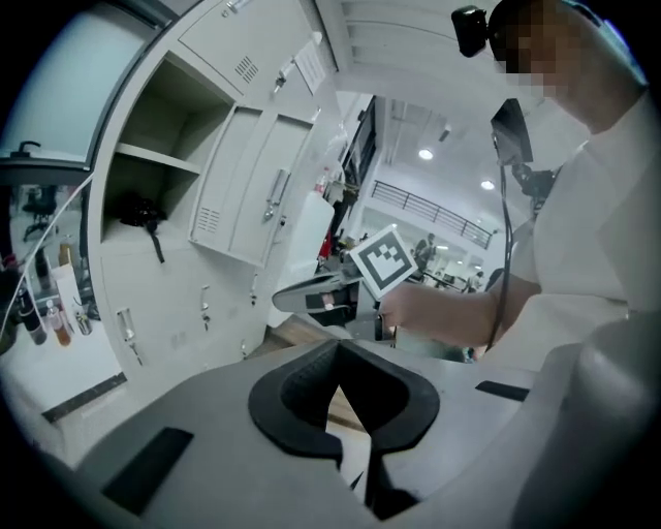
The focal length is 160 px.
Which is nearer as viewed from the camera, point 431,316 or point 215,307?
point 431,316

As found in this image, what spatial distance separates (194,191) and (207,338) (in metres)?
0.581

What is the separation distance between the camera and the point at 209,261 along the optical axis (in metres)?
0.447

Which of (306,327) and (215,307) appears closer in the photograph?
(215,307)

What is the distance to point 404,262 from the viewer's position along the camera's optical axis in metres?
0.183

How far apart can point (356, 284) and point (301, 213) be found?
2.624 ft

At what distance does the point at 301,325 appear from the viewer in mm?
1339

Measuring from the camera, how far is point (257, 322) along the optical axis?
3.011ft

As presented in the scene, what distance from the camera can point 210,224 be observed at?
358 millimetres

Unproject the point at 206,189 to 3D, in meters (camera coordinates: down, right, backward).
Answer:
(-0.206, -0.348, -0.336)

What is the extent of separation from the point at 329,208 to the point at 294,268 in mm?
539

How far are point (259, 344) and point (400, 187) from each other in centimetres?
595.8

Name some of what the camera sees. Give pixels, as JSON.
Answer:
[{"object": "dark umbrella", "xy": [144, 219]}]

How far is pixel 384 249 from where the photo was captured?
0.179 metres

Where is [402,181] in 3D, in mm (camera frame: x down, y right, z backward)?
(-2973, 2479, -4935)

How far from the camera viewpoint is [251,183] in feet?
1.145

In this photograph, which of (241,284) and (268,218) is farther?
(241,284)

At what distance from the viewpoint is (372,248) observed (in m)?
0.177
